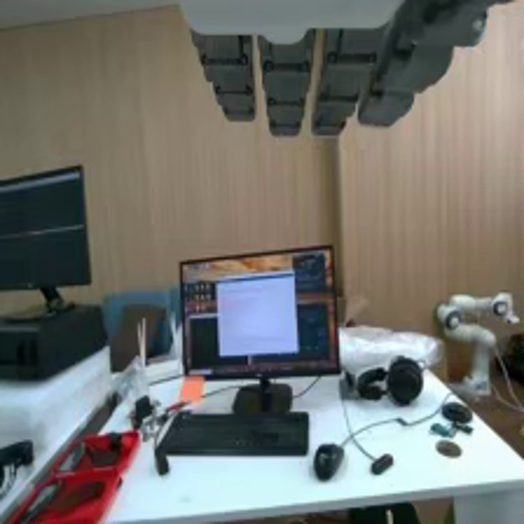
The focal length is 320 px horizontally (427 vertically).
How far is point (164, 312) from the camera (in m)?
2.379
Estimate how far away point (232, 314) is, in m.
1.114
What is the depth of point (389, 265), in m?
2.637
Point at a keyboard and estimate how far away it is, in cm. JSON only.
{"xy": [265, 433], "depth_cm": 93.9}
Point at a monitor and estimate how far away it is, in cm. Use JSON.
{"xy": [263, 316], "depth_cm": 109.8}
